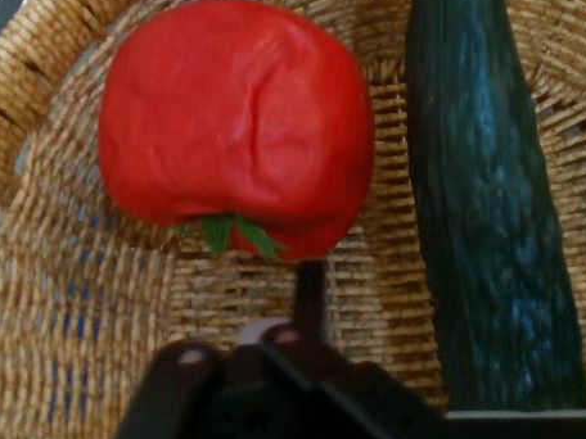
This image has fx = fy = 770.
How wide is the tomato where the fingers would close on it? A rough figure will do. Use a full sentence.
To grasp the tomato, the gripper must open about 3 inches.

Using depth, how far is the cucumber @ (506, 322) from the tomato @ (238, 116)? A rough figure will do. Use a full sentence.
The 3D distance between the cucumber @ (506, 322) and the tomato @ (238, 116) comes to 3 inches.

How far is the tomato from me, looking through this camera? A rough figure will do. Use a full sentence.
The distance from the camera to the tomato comes out to 8 inches.

